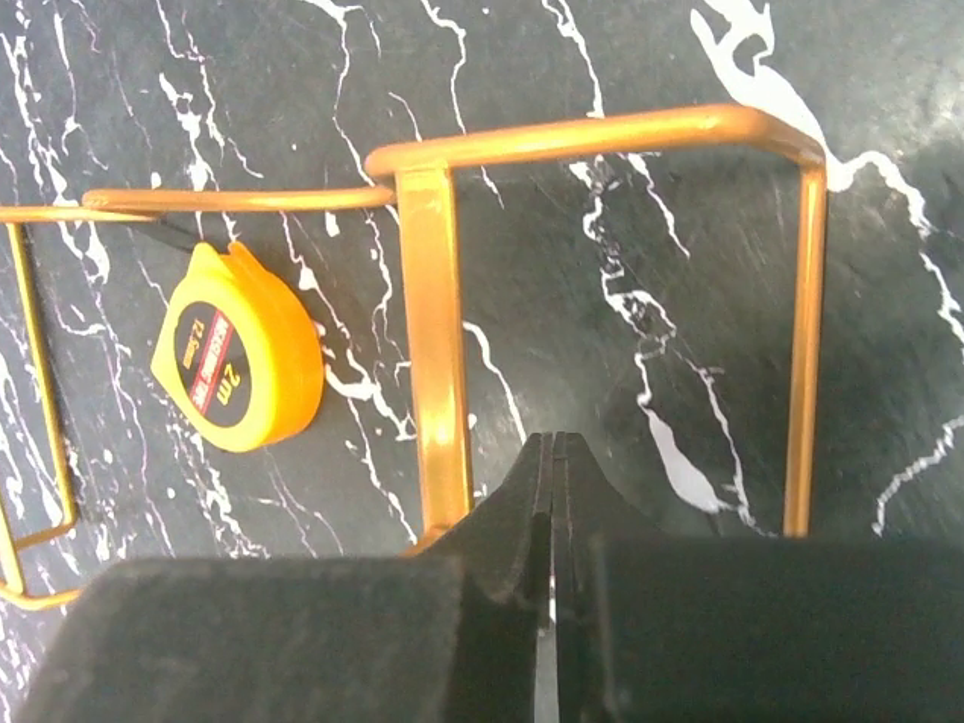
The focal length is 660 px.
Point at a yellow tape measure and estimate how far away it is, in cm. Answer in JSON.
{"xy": [239, 351], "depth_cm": 19.3}
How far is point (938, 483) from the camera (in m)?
0.124
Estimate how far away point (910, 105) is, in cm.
11.4
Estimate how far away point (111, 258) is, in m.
0.257
